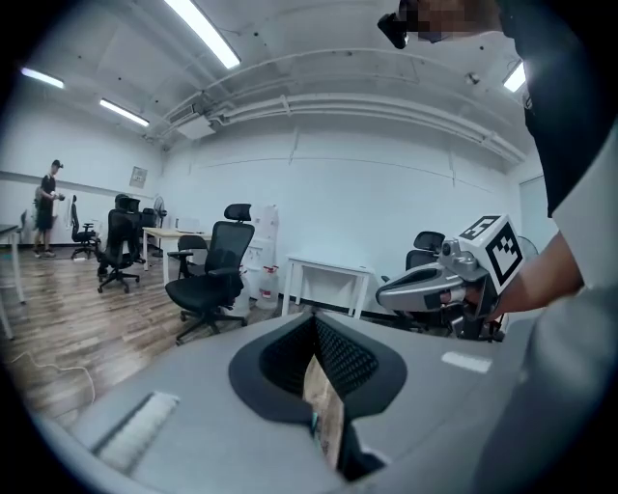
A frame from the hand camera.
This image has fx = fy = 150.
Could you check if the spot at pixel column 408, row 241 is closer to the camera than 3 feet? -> Nope.
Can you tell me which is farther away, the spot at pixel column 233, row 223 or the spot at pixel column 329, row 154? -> The spot at pixel column 329, row 154.
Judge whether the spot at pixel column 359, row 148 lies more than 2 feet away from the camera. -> Yep.
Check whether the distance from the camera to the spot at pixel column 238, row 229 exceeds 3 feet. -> Yep.
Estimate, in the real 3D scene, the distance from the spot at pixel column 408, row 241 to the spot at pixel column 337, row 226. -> About 3.2 feet.
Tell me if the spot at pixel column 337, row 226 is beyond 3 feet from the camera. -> Yep.
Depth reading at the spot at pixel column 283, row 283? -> About 6.9 feet.
